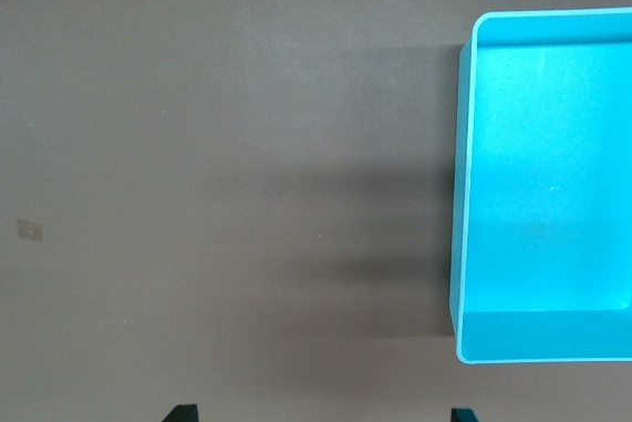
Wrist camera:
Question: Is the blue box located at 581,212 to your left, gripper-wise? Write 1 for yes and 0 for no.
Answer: 0

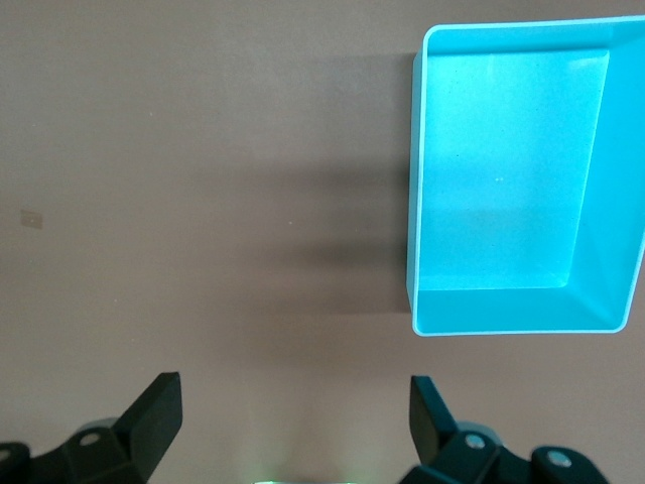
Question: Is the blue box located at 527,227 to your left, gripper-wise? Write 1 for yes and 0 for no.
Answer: 0

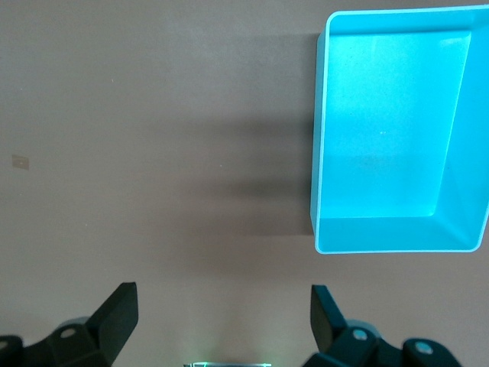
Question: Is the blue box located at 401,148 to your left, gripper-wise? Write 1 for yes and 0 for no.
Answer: 0

